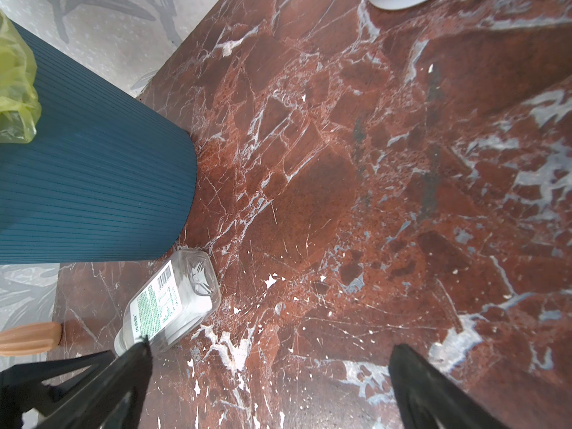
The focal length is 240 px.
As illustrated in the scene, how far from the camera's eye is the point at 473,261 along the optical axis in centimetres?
14.6

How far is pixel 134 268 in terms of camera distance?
1.197 ft

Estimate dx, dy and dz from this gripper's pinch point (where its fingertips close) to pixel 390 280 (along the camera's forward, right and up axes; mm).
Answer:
(74, 78, 10)

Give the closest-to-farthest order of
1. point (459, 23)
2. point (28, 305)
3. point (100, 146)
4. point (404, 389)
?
point (404, 389) → point (459, 23) → point (100, 146) → point (28, 305)

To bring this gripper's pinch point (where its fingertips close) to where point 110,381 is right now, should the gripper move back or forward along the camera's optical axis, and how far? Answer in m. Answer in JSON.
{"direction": "back", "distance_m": 0.026}

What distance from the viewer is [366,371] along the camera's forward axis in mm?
165

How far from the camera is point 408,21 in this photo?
0.630 feet

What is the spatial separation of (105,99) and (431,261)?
31.1cm

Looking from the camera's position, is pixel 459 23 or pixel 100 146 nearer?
pixel 459 23

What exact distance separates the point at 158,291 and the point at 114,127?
0.161 meters

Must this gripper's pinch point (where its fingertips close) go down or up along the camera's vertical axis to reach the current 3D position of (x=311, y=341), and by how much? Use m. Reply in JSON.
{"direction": "down", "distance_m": 0.041}

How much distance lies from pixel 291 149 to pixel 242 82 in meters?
0.126

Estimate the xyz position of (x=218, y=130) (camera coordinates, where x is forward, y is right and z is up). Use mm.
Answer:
(303, -87, 100)

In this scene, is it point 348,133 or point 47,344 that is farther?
point 47,344

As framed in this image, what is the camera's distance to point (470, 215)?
0.495 ft

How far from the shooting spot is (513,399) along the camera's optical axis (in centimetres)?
12.8

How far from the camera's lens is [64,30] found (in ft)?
1.263

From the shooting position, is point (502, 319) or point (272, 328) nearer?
point (502, 319)

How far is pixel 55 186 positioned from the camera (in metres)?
0.188

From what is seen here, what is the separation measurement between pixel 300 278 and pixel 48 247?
238mm

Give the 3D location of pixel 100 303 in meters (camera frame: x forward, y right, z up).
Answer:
(0.414, -0.339, -0.153)

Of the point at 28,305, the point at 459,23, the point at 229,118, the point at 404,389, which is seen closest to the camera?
the point at 404,389

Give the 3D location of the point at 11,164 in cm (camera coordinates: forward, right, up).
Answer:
(16.2, -20.3, 3.5)

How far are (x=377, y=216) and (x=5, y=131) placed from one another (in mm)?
262

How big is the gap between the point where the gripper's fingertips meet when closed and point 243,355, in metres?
0.150

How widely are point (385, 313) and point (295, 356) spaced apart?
0.079m

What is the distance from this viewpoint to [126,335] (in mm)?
266
